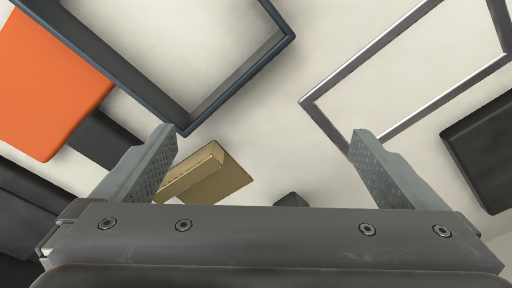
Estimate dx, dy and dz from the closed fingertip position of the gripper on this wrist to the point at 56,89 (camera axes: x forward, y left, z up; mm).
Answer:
(77, 194, 49)

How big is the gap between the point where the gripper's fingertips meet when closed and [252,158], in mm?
150

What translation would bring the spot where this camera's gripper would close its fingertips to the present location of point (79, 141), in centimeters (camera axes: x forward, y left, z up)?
(9.9, 18.7, 0.0)

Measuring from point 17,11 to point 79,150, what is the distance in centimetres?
13.0

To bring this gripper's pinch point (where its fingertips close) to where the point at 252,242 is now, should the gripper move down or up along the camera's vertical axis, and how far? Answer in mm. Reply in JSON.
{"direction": "down", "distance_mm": 28}

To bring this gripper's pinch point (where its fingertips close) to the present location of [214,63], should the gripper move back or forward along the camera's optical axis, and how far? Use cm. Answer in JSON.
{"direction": "forward", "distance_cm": 8.5}

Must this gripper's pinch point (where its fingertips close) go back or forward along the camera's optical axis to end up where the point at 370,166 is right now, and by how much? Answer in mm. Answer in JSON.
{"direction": "back", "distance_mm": 30}

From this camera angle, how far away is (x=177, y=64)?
0.248m

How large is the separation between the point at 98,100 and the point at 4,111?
9.3cm

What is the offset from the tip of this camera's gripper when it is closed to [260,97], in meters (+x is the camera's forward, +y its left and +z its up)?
(0.106, 0.000, 0.047)

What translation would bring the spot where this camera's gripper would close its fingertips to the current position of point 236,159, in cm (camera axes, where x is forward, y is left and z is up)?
(14.8, 2.9, -2.2)

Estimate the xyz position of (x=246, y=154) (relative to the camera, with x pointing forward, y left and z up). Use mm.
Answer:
(309, 12, -13)

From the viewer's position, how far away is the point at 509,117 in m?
0.276

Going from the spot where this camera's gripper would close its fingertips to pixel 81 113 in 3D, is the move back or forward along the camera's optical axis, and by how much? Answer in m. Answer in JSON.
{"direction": "forward", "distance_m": 0.091}

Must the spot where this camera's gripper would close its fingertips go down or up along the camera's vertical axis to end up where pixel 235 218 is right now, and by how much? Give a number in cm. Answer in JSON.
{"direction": "down", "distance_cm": 2.4}

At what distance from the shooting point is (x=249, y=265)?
6.1 cm

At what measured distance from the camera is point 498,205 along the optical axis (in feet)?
1.154

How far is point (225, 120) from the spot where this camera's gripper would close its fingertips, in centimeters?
12.8

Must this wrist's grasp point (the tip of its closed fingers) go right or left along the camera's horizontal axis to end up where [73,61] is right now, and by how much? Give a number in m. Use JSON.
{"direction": "left", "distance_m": 0.168}

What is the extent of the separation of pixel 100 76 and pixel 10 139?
131mm
